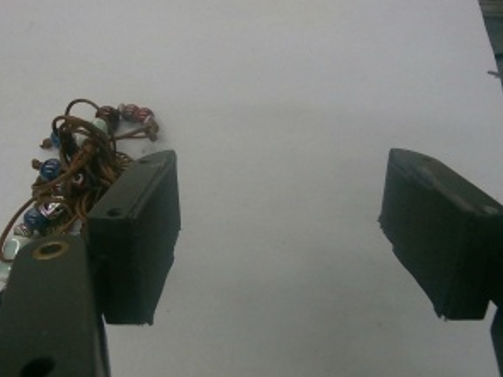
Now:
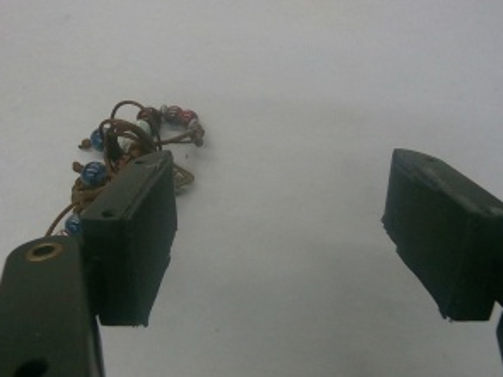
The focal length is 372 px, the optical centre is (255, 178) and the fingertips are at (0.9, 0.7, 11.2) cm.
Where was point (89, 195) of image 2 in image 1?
[46, 190]
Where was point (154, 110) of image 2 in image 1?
[111, 108]
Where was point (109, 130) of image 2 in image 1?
[62, 126]
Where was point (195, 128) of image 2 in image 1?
[149, 124]
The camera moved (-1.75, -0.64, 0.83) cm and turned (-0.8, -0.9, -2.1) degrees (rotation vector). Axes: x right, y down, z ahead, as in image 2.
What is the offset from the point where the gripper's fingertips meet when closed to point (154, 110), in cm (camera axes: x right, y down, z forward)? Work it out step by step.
Same point in image 1: (111, 108)
Lens distortion: small
Without the rotation = (111, 108) rotated by (0.8, 0.9, 2.1) degrees = (120, 98)
Shift in x = 120 - 154 = -34 px
Pixels from centre = 120 - 255 = -135 px
Depth = (focal length · move right - pixels from centre · move ahead) / shift = (372 · (-1.75) - (-135) · 0.83) / (-34) = (-651 - (-112.05)) / (-34) = -538.95 / (-34) = 15.9 cm
Right of the camera = (x - centre x) · depth / focal length = (154 - 255) · 15.9 / 372 = -4.3 cm
Down from the camera = (y - centre y) · depth / focal length = (110 - 178) · 15.9 / 372 = -2.9 cm
From the fingertips = (right, down, depth) - fingertips = (-4.3, -2.9, 15.9) - (0.9, 0.7, 11.2) = (-5.2, -3.6, 4.7) cm
Between the fingers? no
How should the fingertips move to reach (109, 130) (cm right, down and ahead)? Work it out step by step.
Same point in image 1: (62, 126)
Lens distortion: small
Without the rotation = (62, 126) rotated by (0.8, 0.9, 2.1) degrees = (71, 114)
Shift in x = 71 - 109 = -38 px
Pixels from centre = 71 - 255 = -184 px
Depth = (focal length · move right - pixels from centre · move ahead) / shift = (372 · (-1.75) - (-184) · 0.83) / (-38) = (-651 - (-152.72)) / (-38) = -498.28 / (-38) = 13.1 cm
Right of the camera = (x - centre x) · depth / focal length = (109 - 255) · 13.1 / 372 = -5.1 cm
Down from the camera = (y - centre y) · depth / focal length = (130 - 178) · 13.1 / 372 = -1.7 cm
From the fingertips = (right, down, depth) - fingertips = (-5.1, -1.7, 13.1) - (0.9, 0.7, 11.2) = (-6.0, -2.4, 1.9) cm
Between the fingers? no
